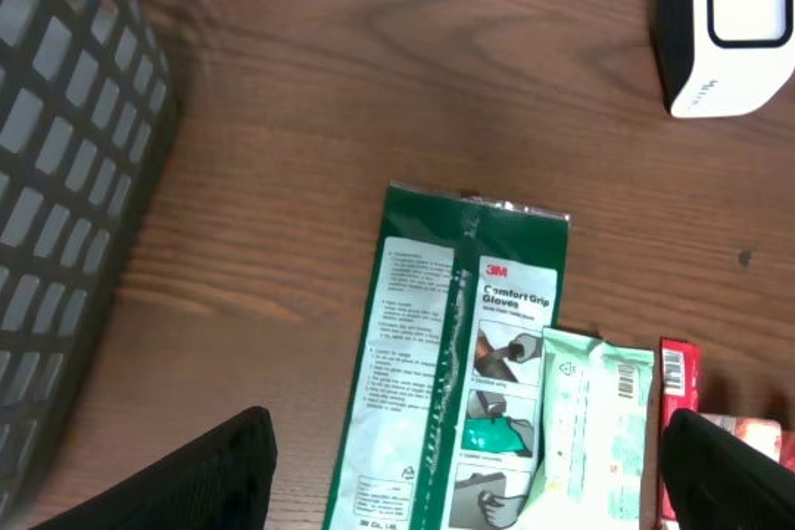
lateral correction for the barcode at (675,374) = right
the pale green packet at (599,374) lateral position vs fingertips = right 9.3 cm
